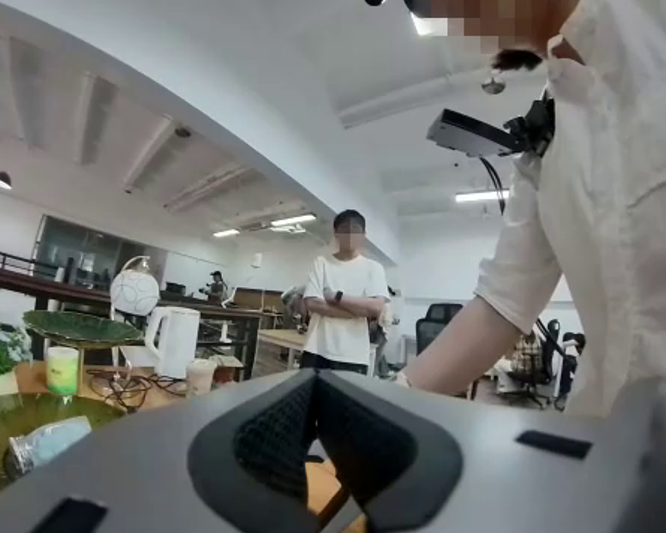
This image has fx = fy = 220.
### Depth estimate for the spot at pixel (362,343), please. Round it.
4 ft

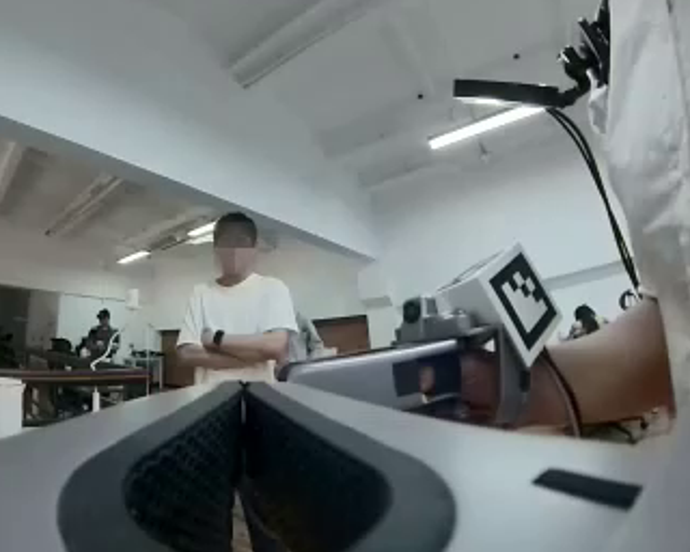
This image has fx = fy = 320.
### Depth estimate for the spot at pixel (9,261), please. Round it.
11 ft

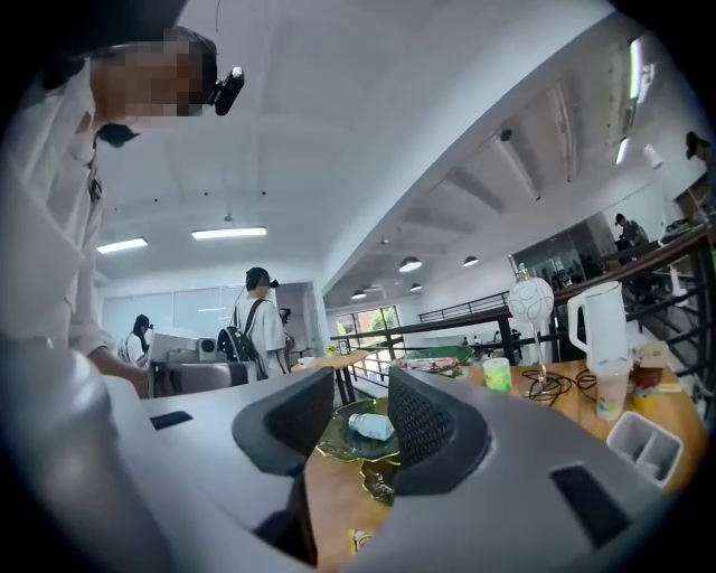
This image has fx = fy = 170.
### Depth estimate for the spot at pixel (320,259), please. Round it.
13 ft

